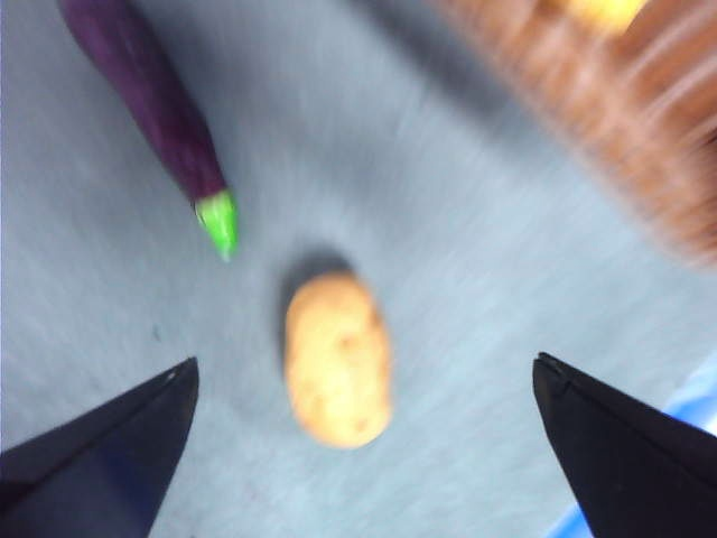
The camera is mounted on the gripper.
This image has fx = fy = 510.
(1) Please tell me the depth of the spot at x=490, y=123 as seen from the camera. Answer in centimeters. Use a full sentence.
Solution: The spot at x=490, y=123 lies at roughly 31.3 centimeters from the camera.
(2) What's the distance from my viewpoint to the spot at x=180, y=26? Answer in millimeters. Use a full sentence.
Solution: The camera sees the spot at x=180, y=26 at a depth of 300 millimeters.
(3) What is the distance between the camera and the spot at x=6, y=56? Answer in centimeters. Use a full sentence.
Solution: The z-distance from the camera to the spot at x=6, y=56 is 29.1 centimeters.
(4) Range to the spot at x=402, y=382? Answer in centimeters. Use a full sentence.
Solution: In camera coordinates, the spot at x=402, y=382 has a depth of 30.5 centimeters.
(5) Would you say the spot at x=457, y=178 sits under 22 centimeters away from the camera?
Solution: no
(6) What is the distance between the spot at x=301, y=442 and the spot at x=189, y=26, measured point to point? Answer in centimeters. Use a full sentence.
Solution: In the real scene, the spot at x=301, y=442 and the spot at x=189, y=26 are separated by 25.2 centimeters, point to point.
